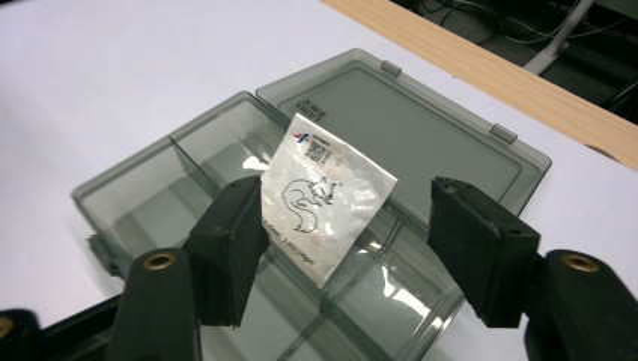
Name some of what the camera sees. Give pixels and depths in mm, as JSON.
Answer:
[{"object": "packet", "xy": [321, 200], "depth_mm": 202}]

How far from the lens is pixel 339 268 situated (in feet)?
0.68

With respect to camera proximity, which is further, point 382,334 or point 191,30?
point 191,30

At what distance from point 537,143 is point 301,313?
239 mm

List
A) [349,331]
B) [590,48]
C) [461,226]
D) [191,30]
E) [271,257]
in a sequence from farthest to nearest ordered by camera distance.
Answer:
[590,48], [191,30], [271,257], [349,331], [461,226]

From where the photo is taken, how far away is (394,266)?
0.21 metres

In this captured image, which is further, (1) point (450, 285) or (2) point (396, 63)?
(2) point (396, 63)

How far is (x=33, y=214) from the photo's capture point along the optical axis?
223 millimetres

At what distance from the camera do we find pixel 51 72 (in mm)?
301

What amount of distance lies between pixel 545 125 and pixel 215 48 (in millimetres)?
320

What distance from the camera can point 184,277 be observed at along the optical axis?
0.06 m

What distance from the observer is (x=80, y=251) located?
0.21m

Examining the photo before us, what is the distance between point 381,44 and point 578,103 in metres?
0.21

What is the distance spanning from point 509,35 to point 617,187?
1581mm

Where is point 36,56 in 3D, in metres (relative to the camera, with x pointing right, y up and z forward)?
(-0.271, 0.120, 0.313)

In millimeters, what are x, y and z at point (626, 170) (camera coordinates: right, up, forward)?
(251, 8, 263)

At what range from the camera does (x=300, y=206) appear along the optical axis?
0.21 meters

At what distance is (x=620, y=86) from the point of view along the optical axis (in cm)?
131.6
